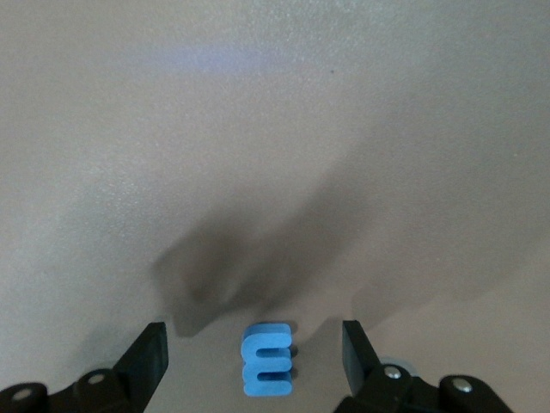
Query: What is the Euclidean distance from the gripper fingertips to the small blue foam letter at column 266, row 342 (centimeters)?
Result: 1.1 cm
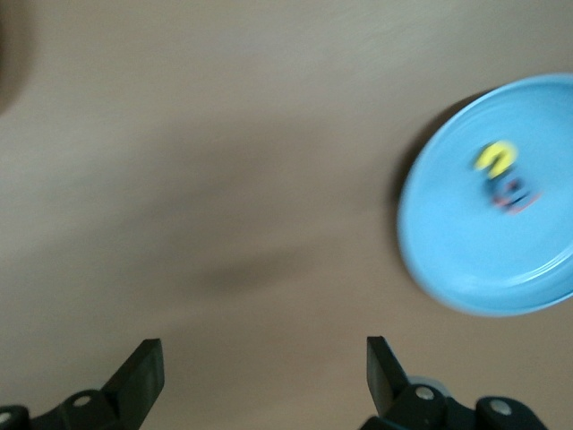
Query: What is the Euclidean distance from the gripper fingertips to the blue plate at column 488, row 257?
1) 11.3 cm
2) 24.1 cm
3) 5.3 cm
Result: 2)
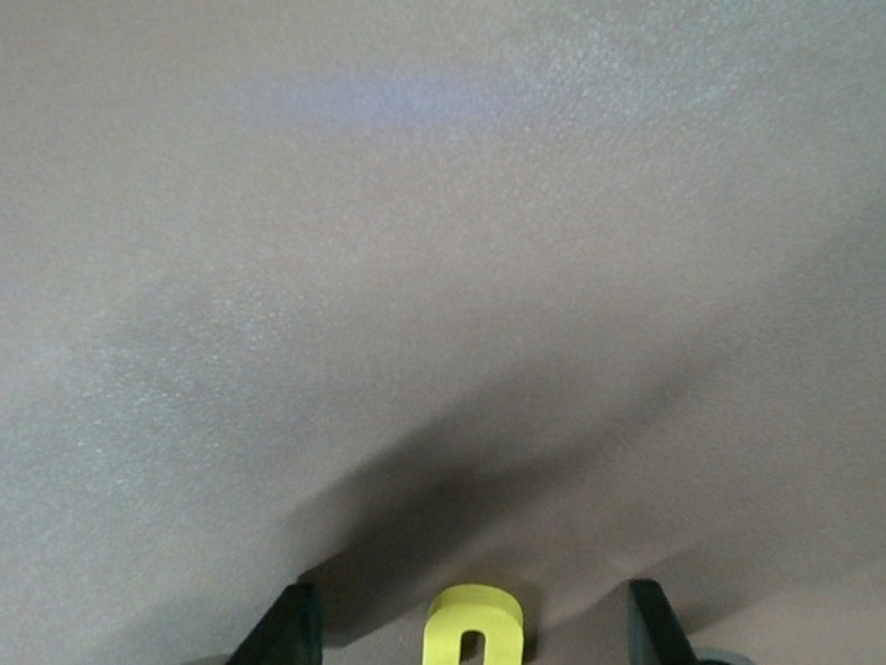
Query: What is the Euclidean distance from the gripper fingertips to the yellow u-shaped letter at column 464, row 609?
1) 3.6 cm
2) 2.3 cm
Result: 2)
